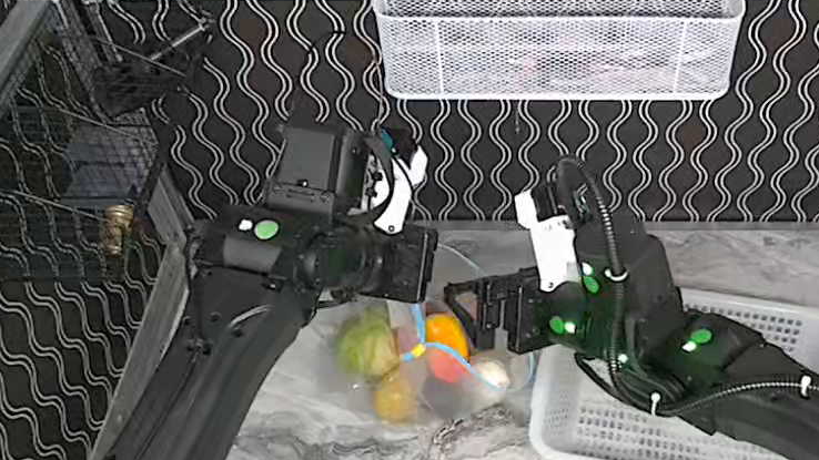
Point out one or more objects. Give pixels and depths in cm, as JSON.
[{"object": "yellow potato", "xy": [397, 397], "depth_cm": 96.4}, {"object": "green cabbage", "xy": [368, 341], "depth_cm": 100.2}, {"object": "brass fitting in basket", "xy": [117, 216], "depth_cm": 82.9}]
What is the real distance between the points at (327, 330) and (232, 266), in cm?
58.0
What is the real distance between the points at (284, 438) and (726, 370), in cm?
61.6
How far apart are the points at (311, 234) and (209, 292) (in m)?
0.07
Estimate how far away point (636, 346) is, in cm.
62.7
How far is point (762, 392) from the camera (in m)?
0.56
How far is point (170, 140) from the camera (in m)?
1.14
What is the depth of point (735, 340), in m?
0.62
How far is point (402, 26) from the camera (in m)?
0.86
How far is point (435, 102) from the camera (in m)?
1.11
